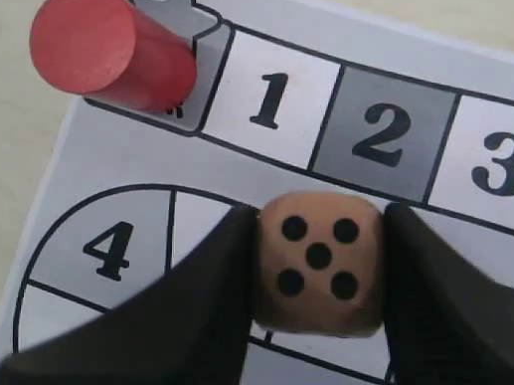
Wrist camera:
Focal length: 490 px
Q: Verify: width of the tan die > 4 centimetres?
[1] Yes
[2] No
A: [2] No
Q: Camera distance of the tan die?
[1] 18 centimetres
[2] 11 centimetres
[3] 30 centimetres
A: [2] 11 centimetres
